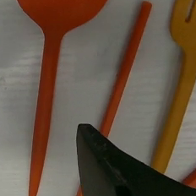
Q: Tell which is farther away: the yellow-orange fork at (191, 66) or the spot at (139, 150). Use a full sentence.
A: When the yellow-orange fork at (191, 66) and the spot at (139, 150) are compared by camera distance, the farther is the spot at (139, 150).
Q: Tell me how far it is between the spot at (192, 93) and the red-orange spoon at (48, 66). Roughly is fine. Use a full sentence.
A: The estimated distance from the red-orange spoon at (48, 66) to the spot at (192, 93) is 0.07 m.
Q: Find the depth of the red-orange spoon at (48, 66). Roughly is fine. Use a full sentence.
A: The red-orange spoon at (48, 66) is at a depth of 0.16 m.
Q: Depth to the thin red-orange stick at (105, 124), please. Roughly is fine. Use a full sentence.
A: The picture puts the thin red-orange stick at (105, 124) at a depth of 0.18 m.
Q: How much distance separates the camera from the spot at (150, 3)? Roughly is fine. Use a full sentence.
A: The camera's distance to the spot at (150, 3) comes out to 0.14 m.
